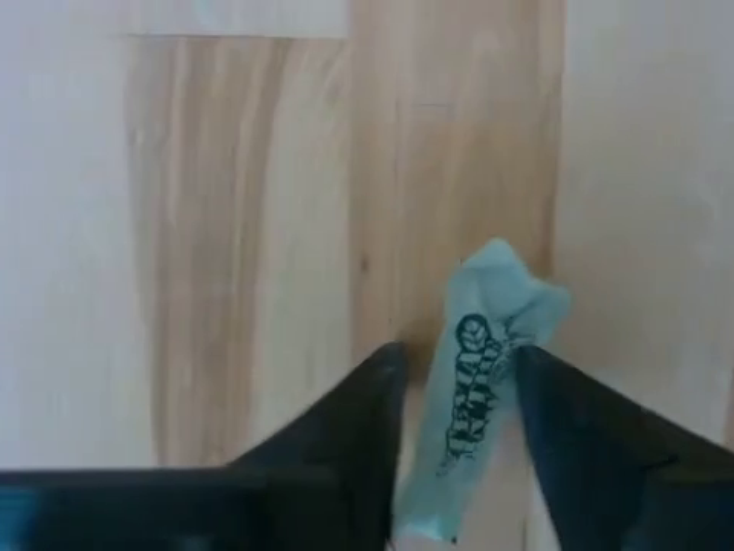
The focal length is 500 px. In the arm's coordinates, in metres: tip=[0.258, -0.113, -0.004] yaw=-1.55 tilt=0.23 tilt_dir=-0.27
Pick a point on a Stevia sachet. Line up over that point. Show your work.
Stevia sachet: at (476, 381)
Spot straight below the gripper: (461, 366)
Offset right in the image ≈ 0.001 m
Offset up in the image ≈ 0.001 m
Image right, in the arm's axes = (cos(yaw), sin(yaw)) = (cos(-1.55), sin(-1.55)) = (0.021, -1.000)
Image up, in the arm's axes = (-sin(yaw), cos(yaw)) = (1.000, 0.021)
Move = offset right * image right + offset up * image up = 0.001 * (0.021, -1.000) + 0.001 * (1.000, 0.021) = (0.001, -0.001) m
Target = tip + move = (0.258, -0.113) + (0.001, -0.001) = (0.259, -0.114) m
Distance to move = sqrt(0.001^2 + (-0.001)^2) = 0.001 m
Lined up before the move (within 0.02 m)? 0.001 < 0.02, so yes
